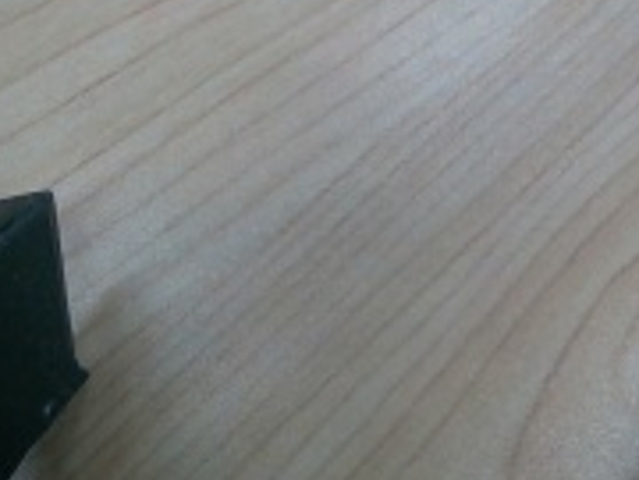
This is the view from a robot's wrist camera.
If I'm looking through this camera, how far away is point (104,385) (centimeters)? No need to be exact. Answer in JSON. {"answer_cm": 10}
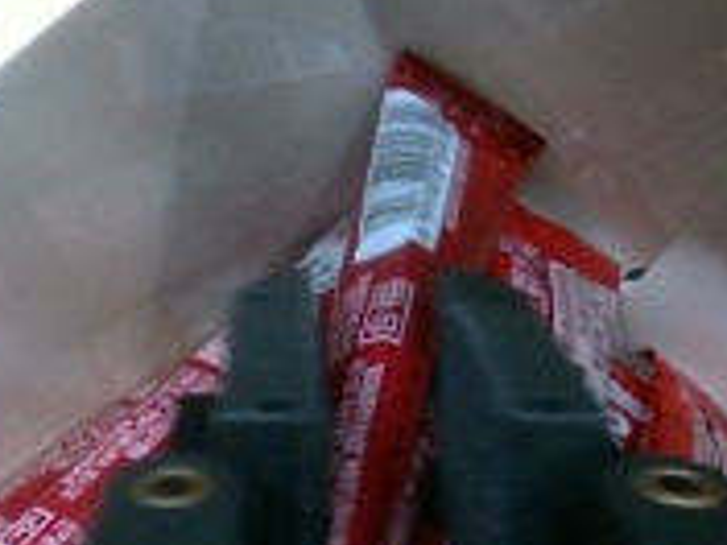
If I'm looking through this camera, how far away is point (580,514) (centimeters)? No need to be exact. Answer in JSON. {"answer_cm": 7}
